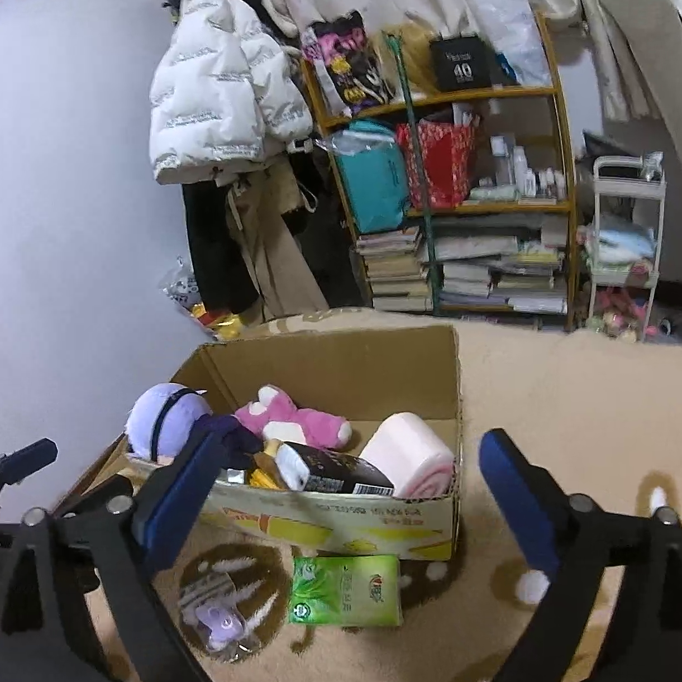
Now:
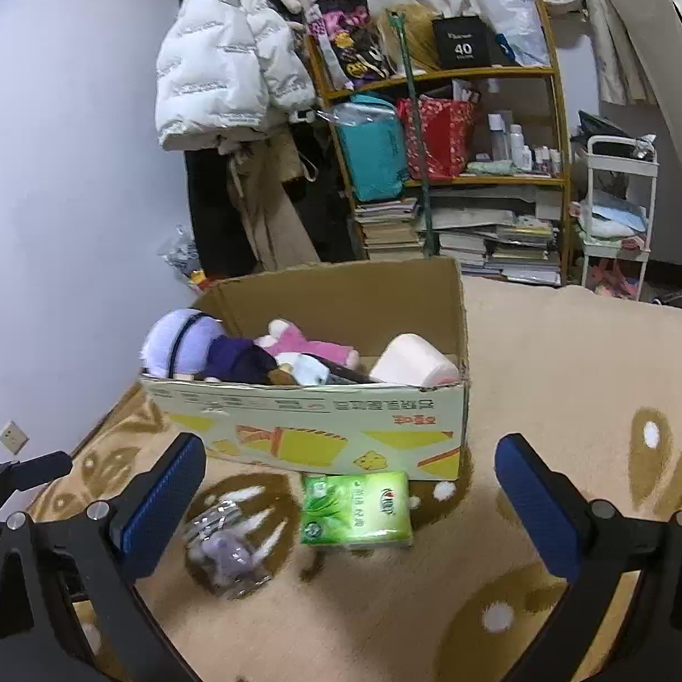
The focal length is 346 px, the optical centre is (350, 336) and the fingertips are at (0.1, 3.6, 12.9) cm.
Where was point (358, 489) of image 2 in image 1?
[346, 573]
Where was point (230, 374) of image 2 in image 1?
[213, 459]
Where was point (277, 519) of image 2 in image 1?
[269, 590]
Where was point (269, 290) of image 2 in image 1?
[258, 356]
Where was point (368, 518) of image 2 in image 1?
[356, 603]
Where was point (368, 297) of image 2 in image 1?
[362, 365]
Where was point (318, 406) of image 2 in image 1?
[300, 506]
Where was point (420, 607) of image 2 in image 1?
out of view
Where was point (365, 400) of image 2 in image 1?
[348, 506]
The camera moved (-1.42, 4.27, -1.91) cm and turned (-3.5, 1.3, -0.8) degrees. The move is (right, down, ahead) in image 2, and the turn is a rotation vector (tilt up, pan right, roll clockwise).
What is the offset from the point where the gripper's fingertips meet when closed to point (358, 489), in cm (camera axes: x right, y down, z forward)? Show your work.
Same point in image 1: (346, 573)
Lens distortion: too large to triangulate
Depth ≈ 22.2 cm
Right of the camera ≈ 0.5 cm
Down from the camera ≈ 10.5 cm
From the fingertips = (right, down, depth) - fingertips = (0.5, 10.5, 22.2) - (0.1, 3.6, 12.9) = (0.4, 6.9, 9.3) cm
Is that point where the fingertips would close? no
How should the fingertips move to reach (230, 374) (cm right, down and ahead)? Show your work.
Same point in image 1: (213, 459)
Lens distortion: too large to triangulate
Depth ≈ 23.2 cm
Right of the camera ≈ -8.4 cm
Down from the camera ≈ 2.6 cm
From the fingertips = (right, down, depth) - fingertips = (-8.4, 2.6, 23.2) - (0.1, 3.6, 12.9) = (-8.5, -1.0, 10.3) cm
Is that point where the fingertips would close? no
